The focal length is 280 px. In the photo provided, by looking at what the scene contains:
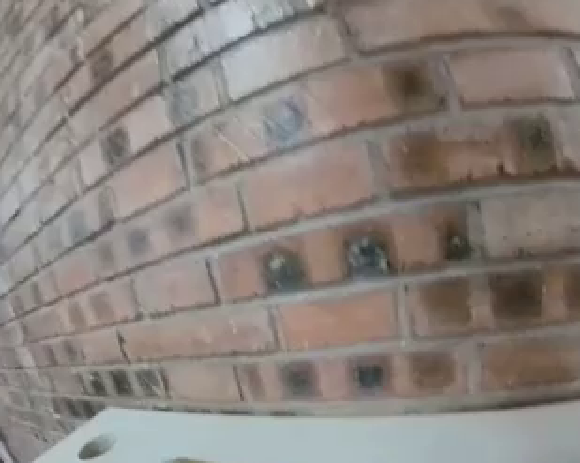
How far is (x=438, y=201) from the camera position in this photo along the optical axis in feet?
0.759

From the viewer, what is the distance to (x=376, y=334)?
0.810ft

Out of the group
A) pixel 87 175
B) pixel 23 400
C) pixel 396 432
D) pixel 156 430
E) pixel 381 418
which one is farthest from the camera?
pixel 23 400

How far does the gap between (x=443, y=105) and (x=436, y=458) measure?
29.7cm

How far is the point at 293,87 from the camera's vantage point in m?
0.264

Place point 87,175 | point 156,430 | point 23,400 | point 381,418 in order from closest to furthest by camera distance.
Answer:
point 381,418 → point 156,430 → point 87,175 → point 23,400

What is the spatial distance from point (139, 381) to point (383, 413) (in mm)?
344

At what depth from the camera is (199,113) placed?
0.292 metres

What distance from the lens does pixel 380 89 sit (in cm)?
24.3

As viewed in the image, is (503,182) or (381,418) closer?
(503,182)

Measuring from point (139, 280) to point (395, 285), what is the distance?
0.973 feet

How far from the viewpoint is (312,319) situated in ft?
0.870

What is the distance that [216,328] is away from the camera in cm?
29.8

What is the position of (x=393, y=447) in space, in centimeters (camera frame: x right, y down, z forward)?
(9.8, 18.8, 19.7)

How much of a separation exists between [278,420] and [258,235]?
0.208 m

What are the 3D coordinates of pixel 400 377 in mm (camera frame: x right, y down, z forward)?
(111, 136, 239)

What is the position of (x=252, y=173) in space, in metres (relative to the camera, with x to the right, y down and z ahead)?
(-0.035, -0.056, 0.278)

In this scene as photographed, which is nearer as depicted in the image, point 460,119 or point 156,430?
point 460,119

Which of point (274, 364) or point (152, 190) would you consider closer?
point (274, 364)

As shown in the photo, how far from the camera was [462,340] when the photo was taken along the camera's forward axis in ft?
0.734

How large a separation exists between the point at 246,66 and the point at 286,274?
207 mm

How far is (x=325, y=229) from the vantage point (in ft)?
0.852

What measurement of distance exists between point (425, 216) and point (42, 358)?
0.728m
